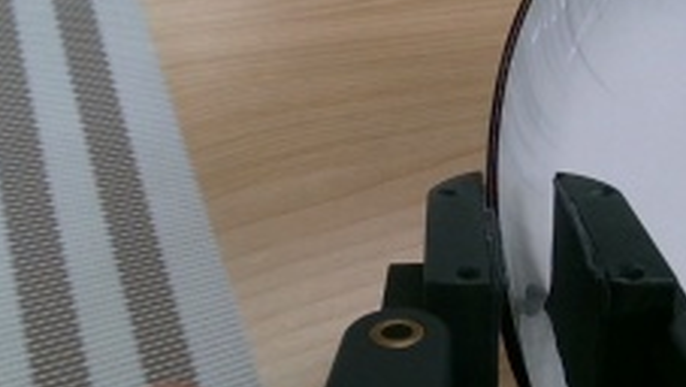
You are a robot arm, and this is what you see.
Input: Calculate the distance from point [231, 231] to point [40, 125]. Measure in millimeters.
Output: 63 millimeters
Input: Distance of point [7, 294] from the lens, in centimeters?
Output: 17.8 centimeters
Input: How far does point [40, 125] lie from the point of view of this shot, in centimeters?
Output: 20.7 centimeters
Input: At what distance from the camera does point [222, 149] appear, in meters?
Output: 0.216 meters
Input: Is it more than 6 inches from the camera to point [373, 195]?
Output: Yep
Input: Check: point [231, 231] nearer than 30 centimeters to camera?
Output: Yep
